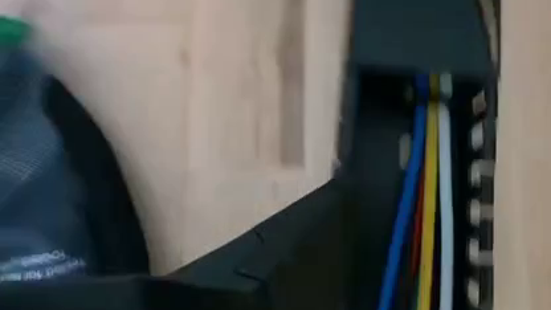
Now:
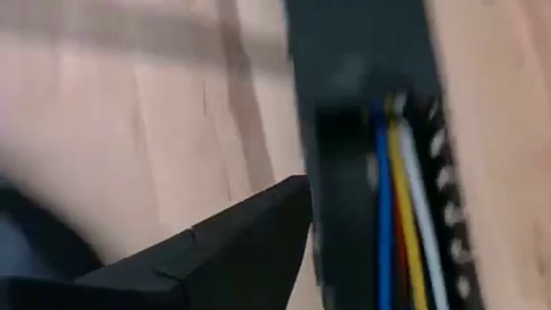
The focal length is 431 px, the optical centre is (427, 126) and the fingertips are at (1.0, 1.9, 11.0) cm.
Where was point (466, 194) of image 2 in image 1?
[495, 193]
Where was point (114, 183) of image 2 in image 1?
[152, 107]
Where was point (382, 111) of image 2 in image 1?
[426, 90]
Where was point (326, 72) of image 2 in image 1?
[379, 43]
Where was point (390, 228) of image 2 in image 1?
[409, 208]
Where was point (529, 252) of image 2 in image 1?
[547, 273]
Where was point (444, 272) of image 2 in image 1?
[455, 270]
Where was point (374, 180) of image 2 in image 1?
[404, 156]
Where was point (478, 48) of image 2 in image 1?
[538, 48]
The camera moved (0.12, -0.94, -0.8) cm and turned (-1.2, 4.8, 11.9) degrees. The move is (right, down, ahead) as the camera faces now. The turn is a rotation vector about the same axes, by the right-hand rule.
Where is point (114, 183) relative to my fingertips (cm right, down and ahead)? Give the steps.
Same point in image 1: (152, 107)
Lens distortion: small
Without the rotation = (152, 107) rotated by (1.2, -4.8, -11.9) degrees = (100, 161)
Parallax in y = 161 - 183 = -22 px
Pixels from centre = 161 - 126 = 35 px
Depth = (focal length * move down - pixels from centre * move ahead) / parallax = (431 * (-0.94) - 35 * (-0.8)) / (-22) = (-405.14 - (-28)) / (-22) = -377.14 / (-22) = 17.1 cm
Right of the camera ≈ -12.6 cm
Down from the camera ≈ 2.3 cm
From the fingertips = (right, down, depth) - fingertips = (-12.6, 2.3, 17.1) - (1.0, 1.9, 11.0) = (-13.6, 0.4, 6.1) cm
Between the fingers? no
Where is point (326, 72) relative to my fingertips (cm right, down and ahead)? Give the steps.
Same point in image 1: (379, 43)
Lens distortion: small
Without the rotation = (379, 43) rotated by (1.2, -4.8, -11.9) degrees = (325, 48)
Parallax in y = 48 - 72 = -24 px
Pixels from centre = 48 - 126 = -78 px
Depth = (focal length * move down - pixels from centre * move ahead) / parallax = (431 * (-0.94) - (-78) * (-0.8)) / (-24) = (-405.14 - 62.4) / (-24) = -467.54 / (-24) = 19.5 cm
Right of the camera = (x - centre x) * depth / focal length = (326 - 427) * 19.5 / 431 = -4.6 cm
Down from the camera = (y - centre y) * depth / focal length = (72 - 126) * 19.5 / 431 = -2.4 cm
From the fingertips = (right, down, depth) - fingertips = (-4.6, -2.4, 19.5) - (1.0, 1.9, 11.0) = (-5.6, -4.3, 8.5) cm
Between the fingers? no
